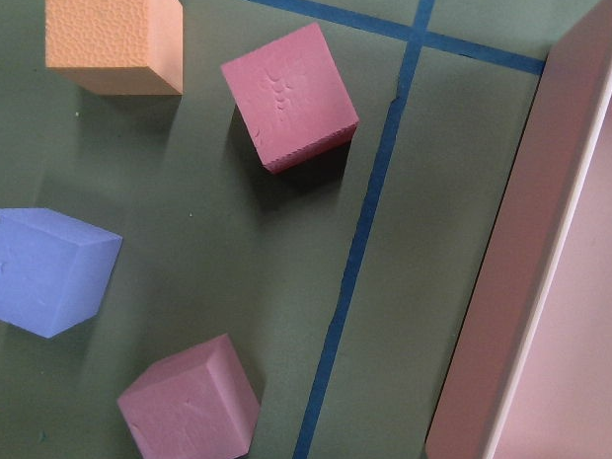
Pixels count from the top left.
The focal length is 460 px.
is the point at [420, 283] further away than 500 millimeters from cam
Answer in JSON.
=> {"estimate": false}
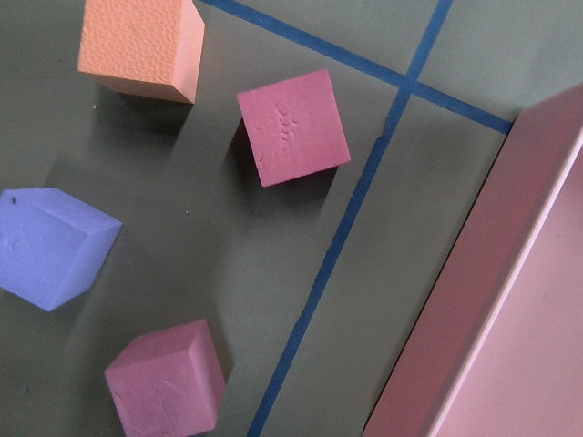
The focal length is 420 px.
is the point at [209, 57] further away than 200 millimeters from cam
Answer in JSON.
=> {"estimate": true}
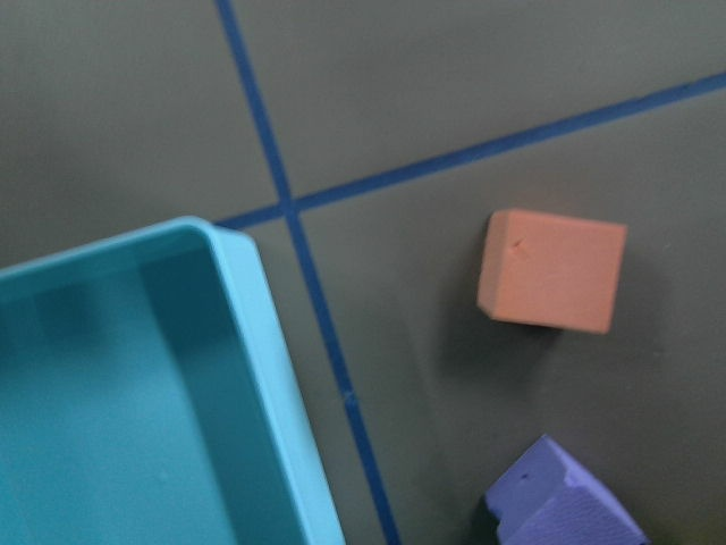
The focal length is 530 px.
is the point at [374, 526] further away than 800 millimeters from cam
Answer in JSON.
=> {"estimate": false}
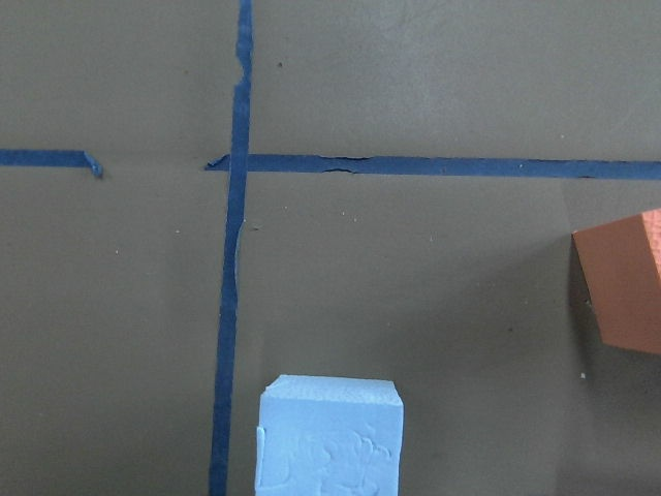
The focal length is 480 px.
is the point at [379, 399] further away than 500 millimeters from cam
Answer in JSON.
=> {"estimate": false}
